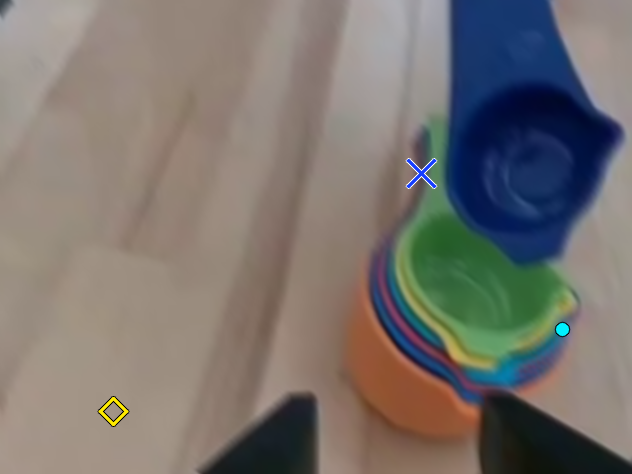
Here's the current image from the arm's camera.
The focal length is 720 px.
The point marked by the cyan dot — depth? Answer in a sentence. Its depth is about 0.263 metres.
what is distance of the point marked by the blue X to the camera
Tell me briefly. Around 0.305 metres.
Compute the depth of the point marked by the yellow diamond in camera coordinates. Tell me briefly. Close to 0.273 metres.
